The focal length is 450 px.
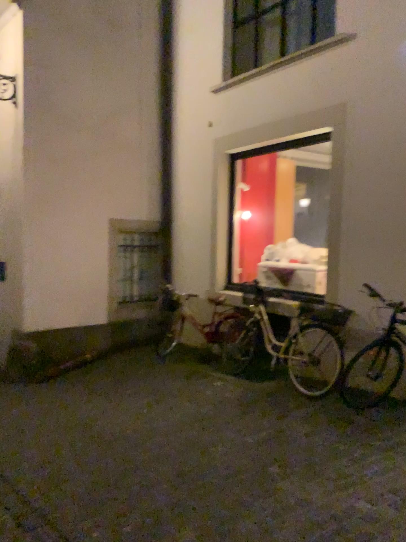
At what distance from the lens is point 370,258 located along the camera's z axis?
14.2 feet

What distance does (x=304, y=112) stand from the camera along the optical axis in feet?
16.0

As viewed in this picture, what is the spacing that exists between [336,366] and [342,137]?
2313 mm

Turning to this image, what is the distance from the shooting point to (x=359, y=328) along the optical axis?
4.42m

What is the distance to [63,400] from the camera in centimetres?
490

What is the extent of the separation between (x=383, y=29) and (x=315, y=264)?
2338mm

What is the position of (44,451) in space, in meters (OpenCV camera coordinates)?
(-1.24, 1.46, 3.56)

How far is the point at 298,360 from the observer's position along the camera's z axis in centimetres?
477

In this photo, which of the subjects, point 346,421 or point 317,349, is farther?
point 317,349

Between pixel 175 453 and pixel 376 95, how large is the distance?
3.62m

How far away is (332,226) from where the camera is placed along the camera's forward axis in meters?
4.70

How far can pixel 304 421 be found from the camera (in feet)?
12.6

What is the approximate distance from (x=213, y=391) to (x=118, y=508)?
2216 millimetres

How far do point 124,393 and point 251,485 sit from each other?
241 centimetres

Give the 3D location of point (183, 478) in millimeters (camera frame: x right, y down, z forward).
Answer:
(-119, 1392, 2961)

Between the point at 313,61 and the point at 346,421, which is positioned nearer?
the point at 346,421

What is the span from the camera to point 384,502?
257 centimetres

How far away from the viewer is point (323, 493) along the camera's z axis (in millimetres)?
2693

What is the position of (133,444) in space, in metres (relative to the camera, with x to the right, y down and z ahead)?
(-0.54, 1.41, 3.56)

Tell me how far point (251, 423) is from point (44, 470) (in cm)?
167
